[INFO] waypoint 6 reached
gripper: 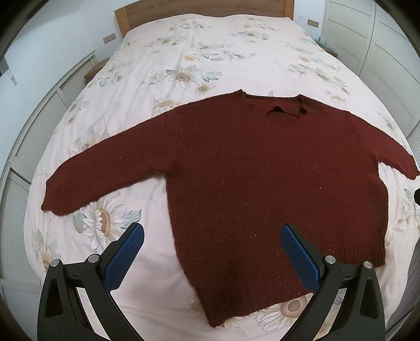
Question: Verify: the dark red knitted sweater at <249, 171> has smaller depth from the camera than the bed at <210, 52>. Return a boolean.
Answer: True

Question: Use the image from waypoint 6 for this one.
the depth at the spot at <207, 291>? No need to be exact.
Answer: Somewhere near 199 mm.

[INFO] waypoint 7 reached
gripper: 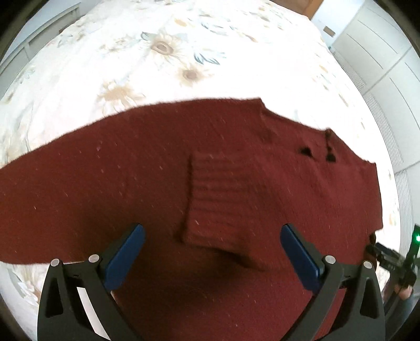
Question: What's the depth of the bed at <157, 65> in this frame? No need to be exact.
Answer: It's 248 mm away.

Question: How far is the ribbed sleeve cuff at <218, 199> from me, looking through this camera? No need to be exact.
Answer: Maybe 181 mm.

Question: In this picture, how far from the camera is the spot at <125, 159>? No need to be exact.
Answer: I'd estimate 171 mm.

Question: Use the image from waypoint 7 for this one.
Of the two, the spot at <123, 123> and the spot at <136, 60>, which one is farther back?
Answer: The spot at <136, 60> is deeper.

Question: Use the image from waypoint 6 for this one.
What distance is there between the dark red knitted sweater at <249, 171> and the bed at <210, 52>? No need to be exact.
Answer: Roughly 654 mm.

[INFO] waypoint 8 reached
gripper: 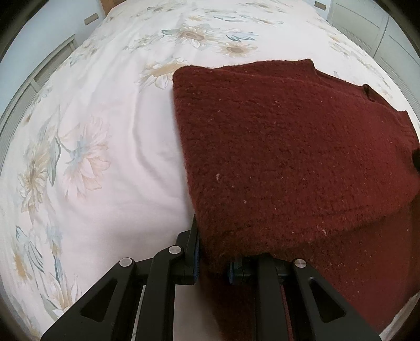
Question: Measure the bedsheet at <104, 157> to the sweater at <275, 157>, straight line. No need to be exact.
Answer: About 164 mm, straight-line.

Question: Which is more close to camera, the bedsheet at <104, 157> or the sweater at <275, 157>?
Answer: Pretty sure it's the sweater.

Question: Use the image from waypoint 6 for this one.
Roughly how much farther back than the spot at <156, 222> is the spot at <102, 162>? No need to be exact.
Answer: By about 44 mm.

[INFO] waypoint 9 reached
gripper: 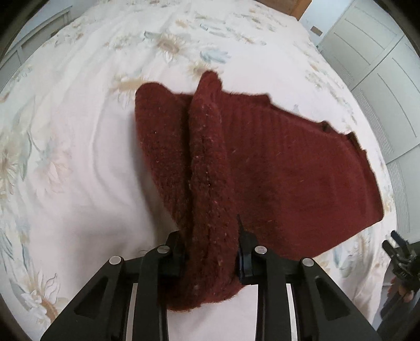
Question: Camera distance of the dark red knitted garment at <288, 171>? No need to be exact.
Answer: It's roughly 191 mm from the lens.

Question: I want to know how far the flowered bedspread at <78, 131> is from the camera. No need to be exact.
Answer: Its depth is about 148 mm.

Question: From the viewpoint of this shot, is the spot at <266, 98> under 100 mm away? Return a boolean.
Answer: False

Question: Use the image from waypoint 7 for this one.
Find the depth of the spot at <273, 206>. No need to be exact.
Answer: 193 mm or so.

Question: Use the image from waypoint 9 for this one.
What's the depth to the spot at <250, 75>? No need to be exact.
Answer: The spot at <250, 75> sits about 270 mm away.

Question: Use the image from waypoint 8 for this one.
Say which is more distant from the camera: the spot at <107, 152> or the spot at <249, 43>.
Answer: The spot at <249, 43>, by depth.

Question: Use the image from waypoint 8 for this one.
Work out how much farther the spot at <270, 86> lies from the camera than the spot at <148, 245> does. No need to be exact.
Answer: It's 33 mm farther away.

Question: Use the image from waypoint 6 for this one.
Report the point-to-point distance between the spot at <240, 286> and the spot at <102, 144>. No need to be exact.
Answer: Around 427 mm, point to point.

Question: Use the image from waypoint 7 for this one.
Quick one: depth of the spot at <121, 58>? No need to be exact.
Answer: That's 236 mm.

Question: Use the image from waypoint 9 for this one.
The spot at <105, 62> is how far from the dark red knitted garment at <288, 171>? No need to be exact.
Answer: Best guess: 362 mm.

